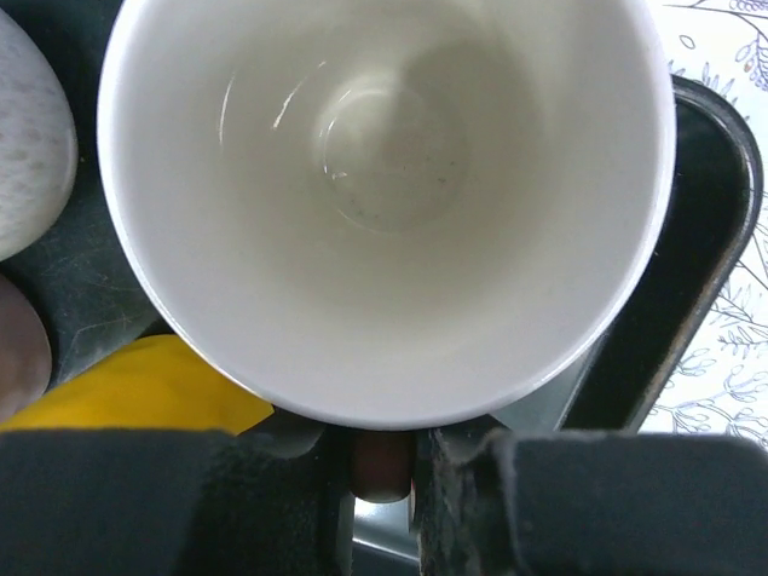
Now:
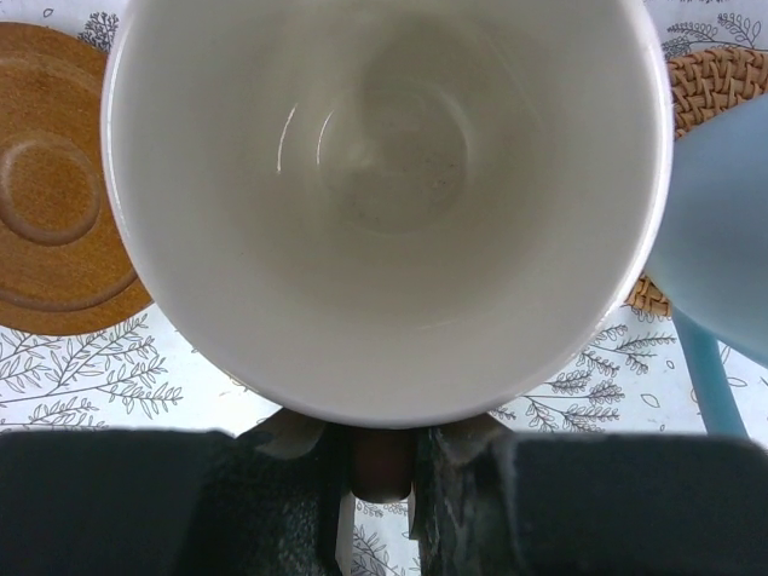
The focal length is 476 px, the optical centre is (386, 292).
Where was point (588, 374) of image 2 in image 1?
out of view
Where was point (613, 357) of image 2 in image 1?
out of view
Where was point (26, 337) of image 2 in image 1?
out of view
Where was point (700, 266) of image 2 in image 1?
out of view
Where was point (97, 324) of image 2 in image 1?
out of view
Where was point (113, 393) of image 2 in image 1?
out of view
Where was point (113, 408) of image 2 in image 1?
out of view
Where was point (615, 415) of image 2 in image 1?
out of view
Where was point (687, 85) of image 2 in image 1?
out of view
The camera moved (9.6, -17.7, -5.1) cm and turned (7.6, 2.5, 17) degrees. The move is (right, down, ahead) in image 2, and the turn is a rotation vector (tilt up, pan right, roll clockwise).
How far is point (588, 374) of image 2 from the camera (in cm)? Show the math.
Same point in image 1: out of view, so can't triangulate
Depth ~ 20.0 cm
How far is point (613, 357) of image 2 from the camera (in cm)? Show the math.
Same point in image 1: out of view, so can't triangulate
Depth ~ 19.8 cm
